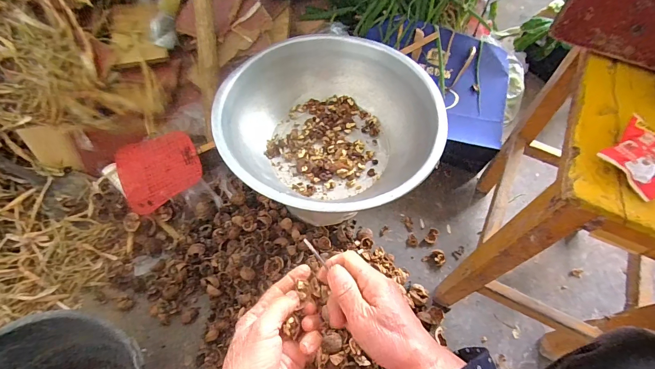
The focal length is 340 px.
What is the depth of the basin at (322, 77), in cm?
60.0
